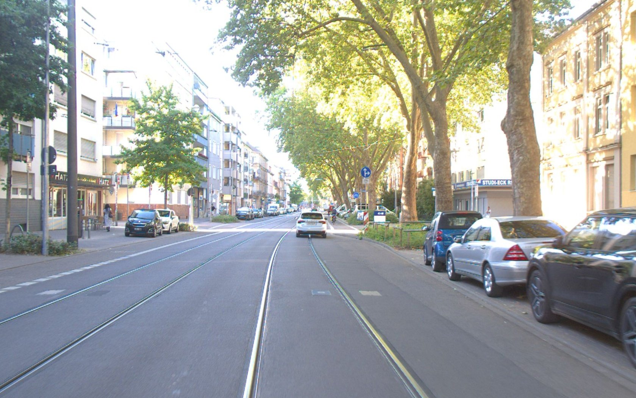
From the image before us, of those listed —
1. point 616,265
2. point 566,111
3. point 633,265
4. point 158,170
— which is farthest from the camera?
point 158,170

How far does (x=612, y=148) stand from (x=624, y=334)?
3057 centimetres

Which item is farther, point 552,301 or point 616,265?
point 552,301

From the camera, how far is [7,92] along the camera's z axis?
19052mm

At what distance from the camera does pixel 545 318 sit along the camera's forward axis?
878cm

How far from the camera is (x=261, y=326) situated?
824 centimetres

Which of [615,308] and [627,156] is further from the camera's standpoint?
[627,156]

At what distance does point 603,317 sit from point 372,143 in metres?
64.2

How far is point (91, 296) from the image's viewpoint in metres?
10.8

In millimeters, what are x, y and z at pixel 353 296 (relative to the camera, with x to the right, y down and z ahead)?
(639, 1659, 10952)

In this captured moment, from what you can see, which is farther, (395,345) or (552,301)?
(552,301)

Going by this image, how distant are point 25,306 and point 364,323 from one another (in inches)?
217

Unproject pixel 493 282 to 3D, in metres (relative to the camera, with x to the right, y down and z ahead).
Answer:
(3.27, 1.49, 11.38)

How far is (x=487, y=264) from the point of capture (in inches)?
467

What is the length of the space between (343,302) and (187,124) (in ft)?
124

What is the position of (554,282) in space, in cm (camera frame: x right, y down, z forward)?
(320, 108, 827)

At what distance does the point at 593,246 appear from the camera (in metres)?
7.35

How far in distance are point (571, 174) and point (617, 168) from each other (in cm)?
625

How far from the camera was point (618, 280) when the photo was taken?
260 inches

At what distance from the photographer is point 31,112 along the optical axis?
21401 mm

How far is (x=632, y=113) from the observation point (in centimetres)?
3193

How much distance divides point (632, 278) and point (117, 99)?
60368 millimetres

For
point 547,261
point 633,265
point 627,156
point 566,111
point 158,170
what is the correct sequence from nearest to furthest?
point 633,265
point 547,261
point 627,156
point 566,111
point 158,170
